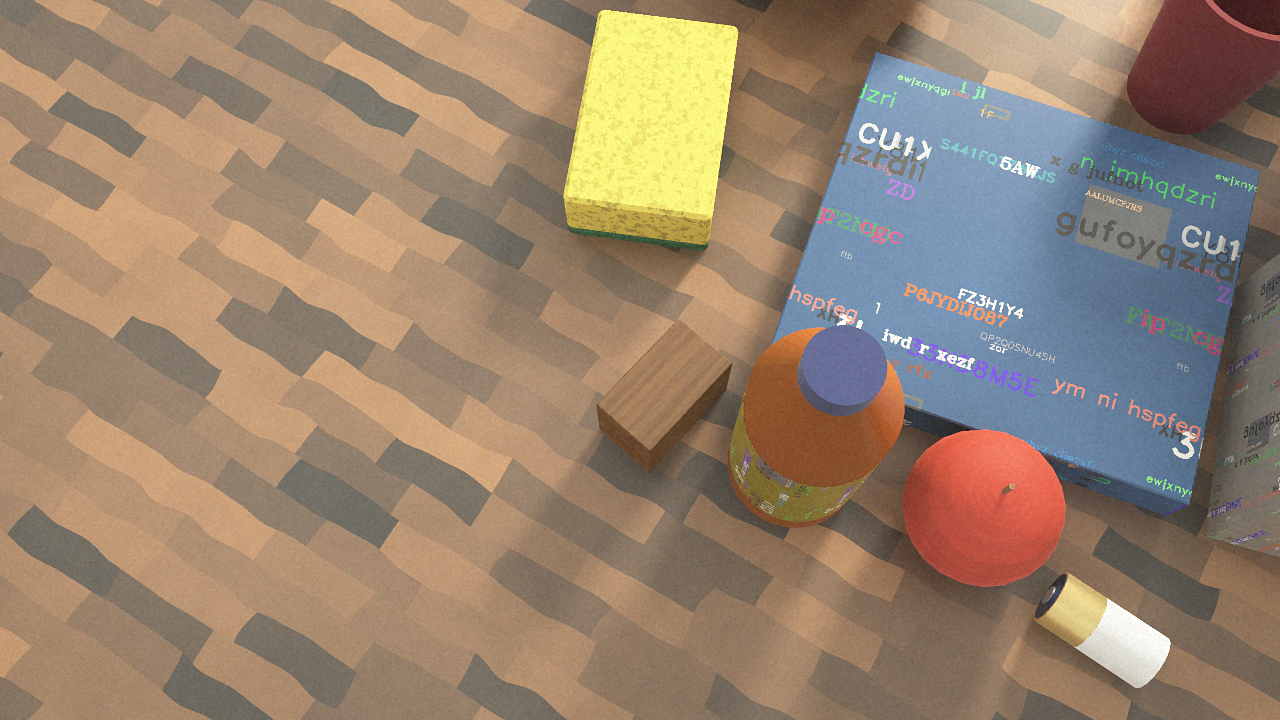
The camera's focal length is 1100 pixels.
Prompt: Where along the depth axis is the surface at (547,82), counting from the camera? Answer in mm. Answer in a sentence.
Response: The scene depth at the surface at (547,82) is 592 millimeters.

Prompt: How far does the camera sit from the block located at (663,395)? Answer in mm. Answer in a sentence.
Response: Looking through the camera, the block located at (663,395) is about 490 millimeters away.

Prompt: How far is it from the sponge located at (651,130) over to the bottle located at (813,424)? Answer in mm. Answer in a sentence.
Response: In the real scene, the sponge located at (651,130) and the bottle located at (813,424) are separated by 201 millimeters, point to point.

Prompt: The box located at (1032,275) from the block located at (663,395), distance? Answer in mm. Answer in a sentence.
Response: Going straight from the box located at (1032,275) to the block located at (663,395) covers 189 millimeters.

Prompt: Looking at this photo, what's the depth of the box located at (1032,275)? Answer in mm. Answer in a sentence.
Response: The depth of the box located at (1032,275) is 526 millimeters.

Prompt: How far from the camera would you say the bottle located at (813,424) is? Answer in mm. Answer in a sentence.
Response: The photo places the bottle located at (813,424) at a depth of 403 millimeters.

